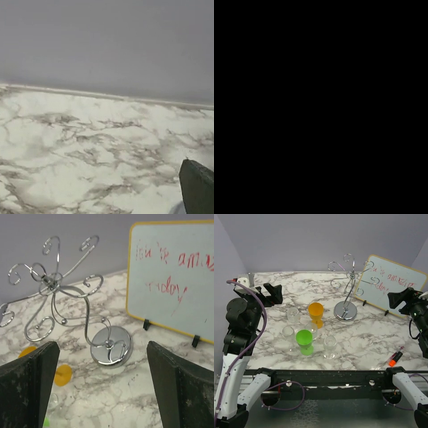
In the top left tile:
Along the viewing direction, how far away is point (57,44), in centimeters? Approximately 71.2 cm.
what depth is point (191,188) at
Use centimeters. It's 13.4 cm away.
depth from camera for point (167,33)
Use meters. About 0.742 m from the camera.
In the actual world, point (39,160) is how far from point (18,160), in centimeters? That's roughly 3.7 cm.
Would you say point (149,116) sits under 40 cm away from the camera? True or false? false
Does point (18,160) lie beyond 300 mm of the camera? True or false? true
